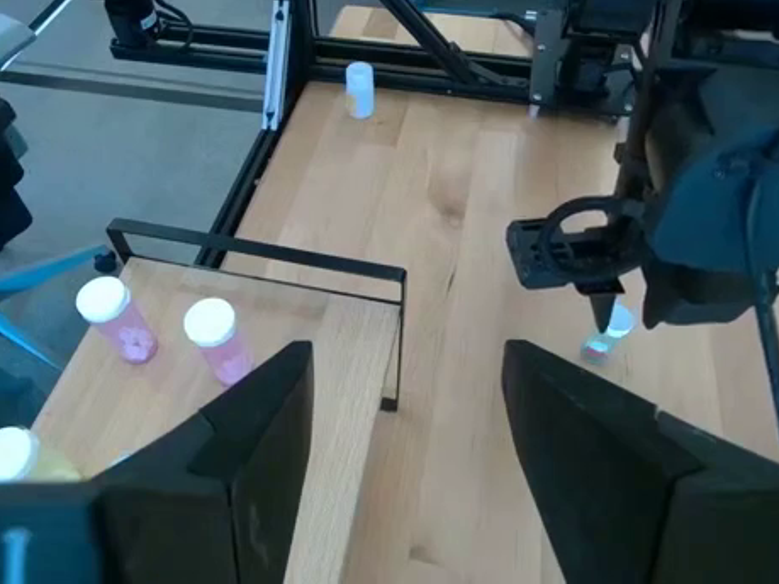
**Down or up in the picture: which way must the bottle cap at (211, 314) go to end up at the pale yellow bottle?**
down

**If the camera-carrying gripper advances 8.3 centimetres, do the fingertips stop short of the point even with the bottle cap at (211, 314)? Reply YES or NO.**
YES

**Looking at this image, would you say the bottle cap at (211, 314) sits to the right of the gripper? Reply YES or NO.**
NO

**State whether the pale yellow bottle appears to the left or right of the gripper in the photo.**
left

